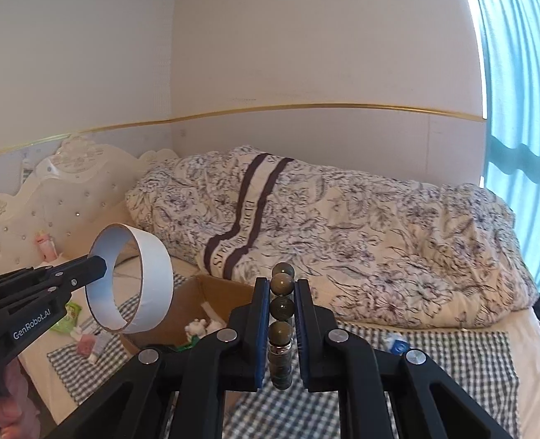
measured depth of point <99, 141>:
1256 millimetres.
farther item, point <280, 377> vs point <378, 208>:
Point <378, 208>.
camera depth of point <183, 47>:
1543 millimetres.
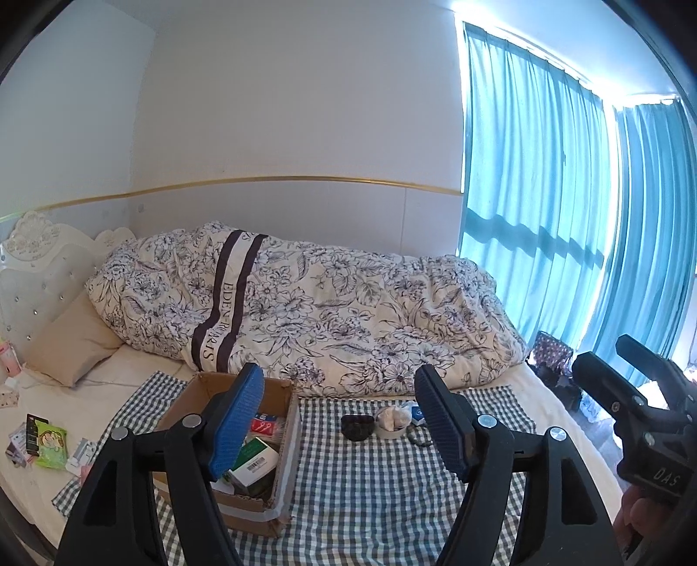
measured depth of point <485, 311>:
838 millimetres.
farther item, point <417, 114> vs point <218, 348>:
Point <417, 114>.
camera depth of point <369, 441>:
536 millimetres.
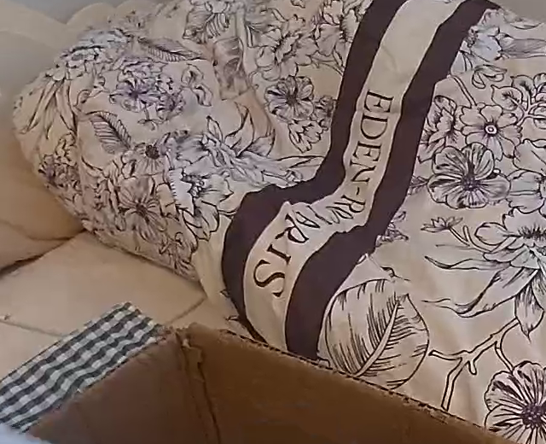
measured depth of point <161, 83>:
734 millimetres.
farther item, point <300, 189> vs point <78, 166>:
Point <78, 166>.
camera depth of point <157, 150>:
621 millimetres.
